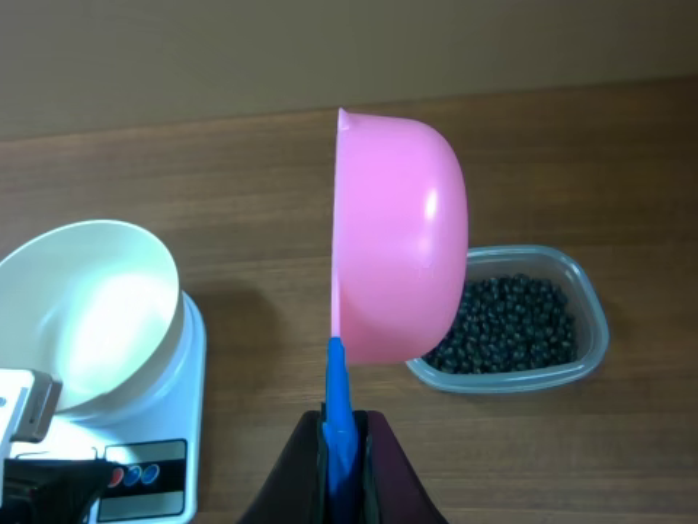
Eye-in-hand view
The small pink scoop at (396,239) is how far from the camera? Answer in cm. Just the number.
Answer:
10.1
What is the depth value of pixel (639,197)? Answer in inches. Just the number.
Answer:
20.6
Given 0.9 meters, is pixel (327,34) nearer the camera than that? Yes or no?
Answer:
yes
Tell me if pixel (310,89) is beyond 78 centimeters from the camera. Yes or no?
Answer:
no
